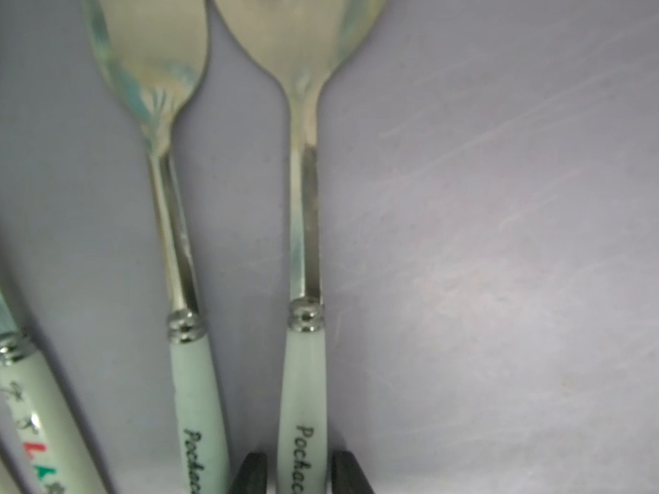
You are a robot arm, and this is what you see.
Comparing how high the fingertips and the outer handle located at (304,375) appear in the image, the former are lower.
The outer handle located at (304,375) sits 33 millimetres from the gripper's fingertips.
